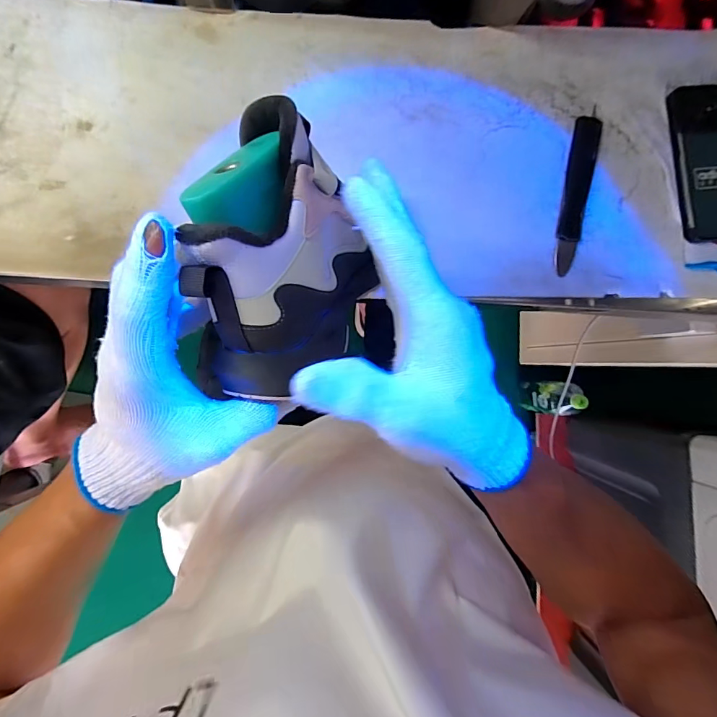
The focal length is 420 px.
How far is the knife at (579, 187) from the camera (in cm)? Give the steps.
Opposite edges: (591, 116), (558, 276)
Actual size parallel to the image plane ≈ 17.0 cm
Apparent size = √((591 - 558)² + (276 - 116)²) = 163 px
Distance from the camera = focal length · actual size / apparent size = 420 · 17.0 / 163 = 43.8 cm
